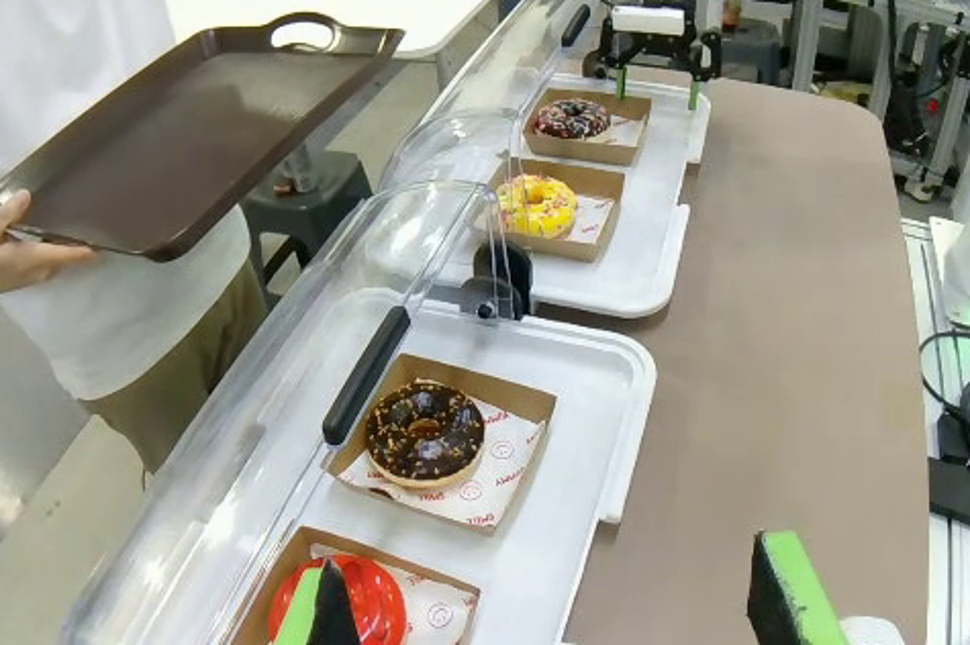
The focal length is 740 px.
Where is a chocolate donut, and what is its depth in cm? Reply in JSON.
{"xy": [425, 429], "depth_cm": 56.4}
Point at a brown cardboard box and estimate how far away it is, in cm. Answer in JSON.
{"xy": [515, 399], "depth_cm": 59.4}
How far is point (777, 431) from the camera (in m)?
0.584
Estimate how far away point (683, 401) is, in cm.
61.3
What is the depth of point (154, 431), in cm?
95.0
